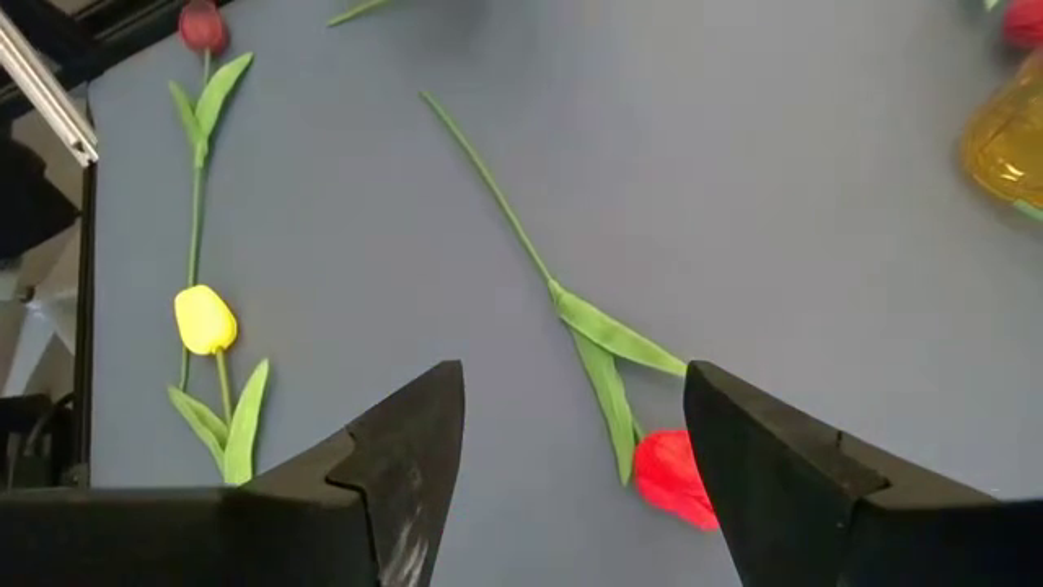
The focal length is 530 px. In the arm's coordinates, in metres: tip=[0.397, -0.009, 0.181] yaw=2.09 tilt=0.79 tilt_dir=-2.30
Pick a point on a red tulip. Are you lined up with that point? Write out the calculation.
Red tulip: at (672, 478)
Spot straight below the gripper: (651, 452)
Error right in the image ≈ 0.007 m
Error up in the image ≈ -0.011 m
Image right, in the arm's axes = (cos(yaw), sin(yaw)) = (cos(2.09), sin(2.09)) = (-0.496, 0.868)
Image up, in the arm's axes = (-sin(yaw), cos(yaw)) = (-0.868, -0.496)
Move = error right × image right + error up × image up = 0.007 × (-0.496, 0.868) + (-0.011) × (-0.868, -0.496) = (0.006, 0.012) m
Goal = tip + move = (0.397, -0.009) + (0.006, 0.012) = (0.403, 0.003) m
Length of the move = √(0.006² + 0.012²) = 0.013 m
Lined up (within 0.02 m)? 0.013 < 0.02, so yes
